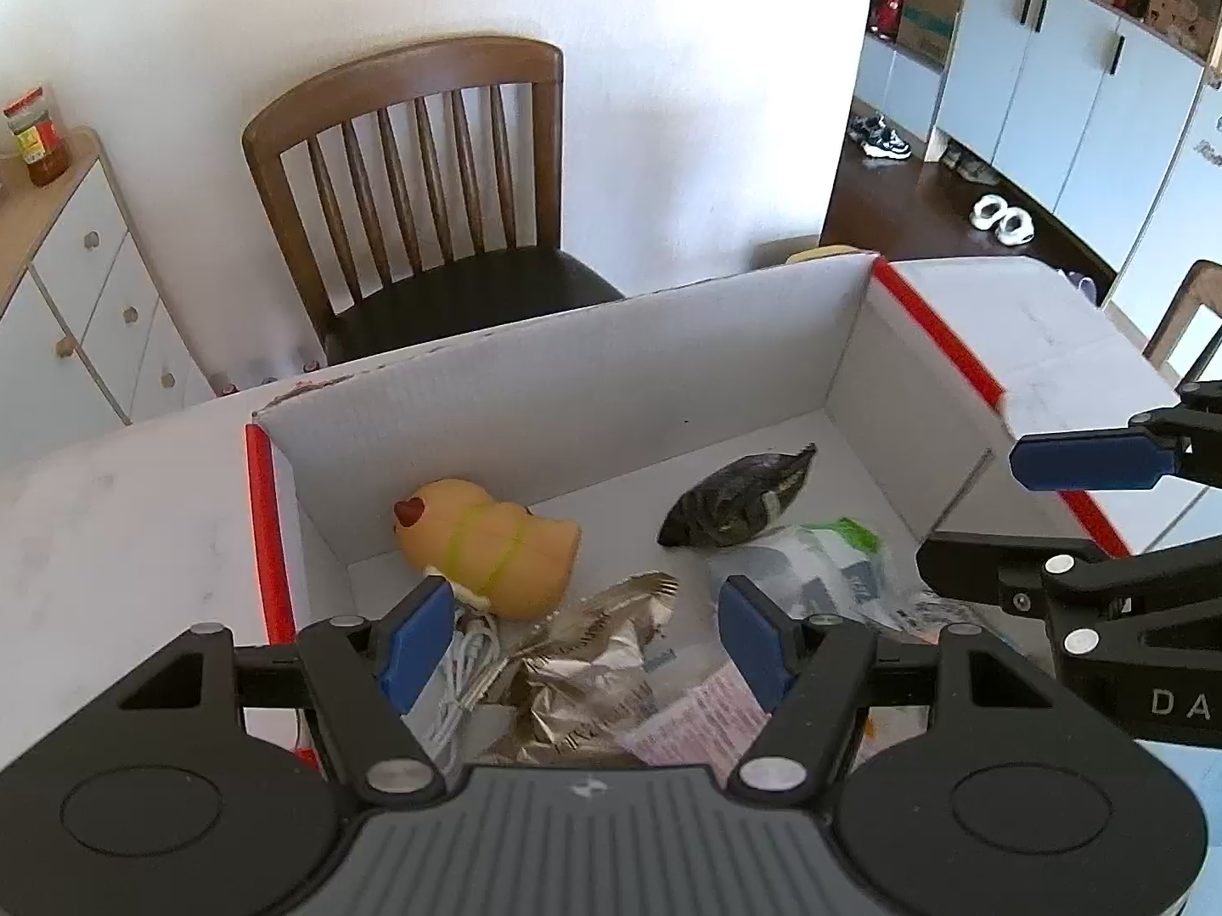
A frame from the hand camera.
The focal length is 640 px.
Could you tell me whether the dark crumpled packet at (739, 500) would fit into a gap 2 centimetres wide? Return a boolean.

false

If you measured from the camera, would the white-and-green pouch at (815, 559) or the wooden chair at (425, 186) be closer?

That's the white-and-green pouch.

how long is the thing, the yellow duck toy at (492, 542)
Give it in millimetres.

I'd guess 74 millimetres.

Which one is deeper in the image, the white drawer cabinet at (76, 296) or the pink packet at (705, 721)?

the white drawer cabinet

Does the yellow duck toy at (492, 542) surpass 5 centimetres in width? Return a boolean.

false

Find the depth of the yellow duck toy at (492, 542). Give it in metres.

Roughly 0.240 metres.

